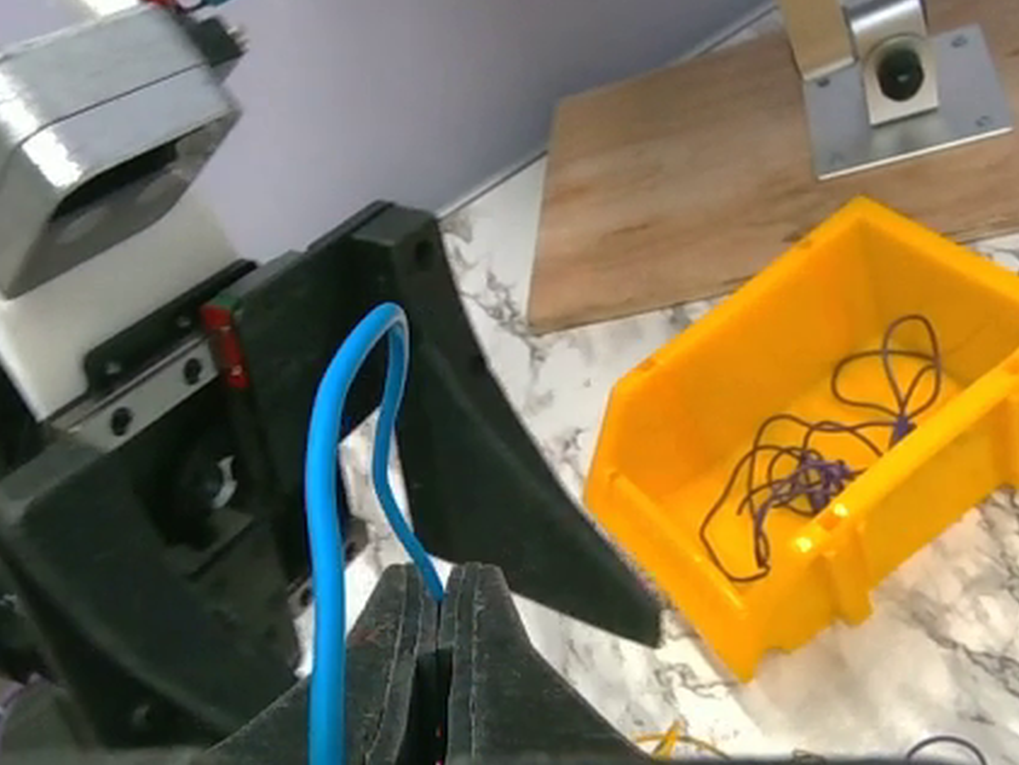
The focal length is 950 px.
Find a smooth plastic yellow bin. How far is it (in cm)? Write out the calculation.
Location: (683, 417)
Edges: (742, 288), (939, 534)
Apparent size = √((939 - 742)² + (534 - 288)²) = 315 px
Actual size ≈ 13.0 cm
Depth = focal length · actual size / apparent size = 950 · 13.0 / 315 = 39.2 cm
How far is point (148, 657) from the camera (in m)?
0.166
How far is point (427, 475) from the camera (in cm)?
24.7
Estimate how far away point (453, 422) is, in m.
0.231
